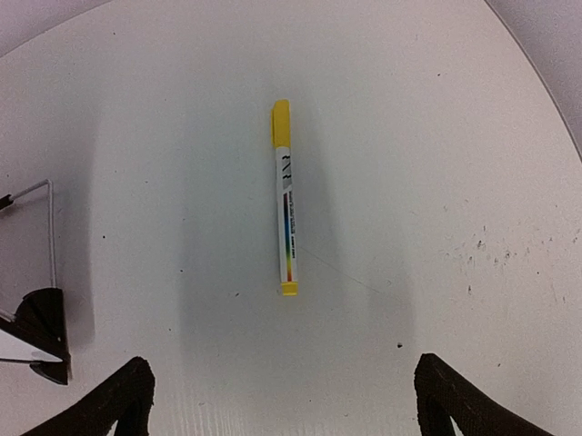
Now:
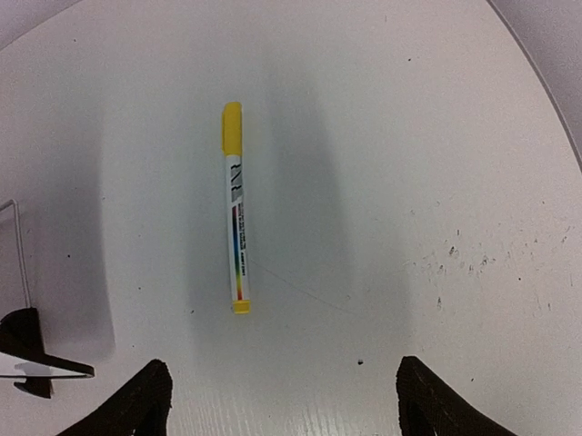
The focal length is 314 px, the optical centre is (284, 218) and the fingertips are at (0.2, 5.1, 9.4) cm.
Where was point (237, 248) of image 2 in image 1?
[288, 232]
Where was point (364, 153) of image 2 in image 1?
[400, 154]
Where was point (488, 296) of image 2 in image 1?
[511, 287]
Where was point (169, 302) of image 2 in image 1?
[214, 284]
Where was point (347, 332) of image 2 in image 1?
[388, 316]
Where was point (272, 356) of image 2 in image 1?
[315, 338]
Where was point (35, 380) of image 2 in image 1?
[50, 365]
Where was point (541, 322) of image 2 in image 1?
[557, 314]
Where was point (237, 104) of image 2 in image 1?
[286, 101]
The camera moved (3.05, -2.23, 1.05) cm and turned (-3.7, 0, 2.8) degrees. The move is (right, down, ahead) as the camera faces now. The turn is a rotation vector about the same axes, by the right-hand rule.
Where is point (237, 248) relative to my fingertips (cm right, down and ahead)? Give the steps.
Same point in image 1: (288, 232)
Lens distortion: small
Without the rotation = (288, 232) rotated by (3.7, 0, -2.8) degrees = (288, 212)
Shift in x = 288 - 237 = 51 px
Pixels from centre = 288 - 284 = 4 px
Depth = (focal length × move right - pixels from centre × move ahead) / shift = (314 × 3.05 - 4 × 1.05) / 51 = (957.7 - 4.2) / 51 = 953.5 / 51 = 18.7 cm
Right of the camera = (x - centre x) × depth / focal length = (237 - 284) × 18.7 / 314 = -2.8 cm
Down from the camera = (y - centre y) × depth / focal length = (248 - 218) × 18.7 / 314 = 1.8 cm
From the fingertips = (right, down, depth) - fingertips = (-2.8, 1.8, 18.7) - (0.2, 5.1, 9.4) = (-3.0, -3.3, 9.3) cm
Between the fingers? no
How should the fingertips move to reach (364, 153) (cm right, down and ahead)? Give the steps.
Same point in image 1: (400, 154)
Lens distortion: too large to triangulate
Depth ≈ 20.5 cm
Right of the camera ≈ 5.4 cm
Down from the camera ≈ -4.5 cm
From the fingertips = (right, down, depth) - fingertips = (5.4, -4.5, 20.5) - (0.2, 5.1, 9.4) = (5.2, -9.6, 11.1) cm
Between the fingers? no
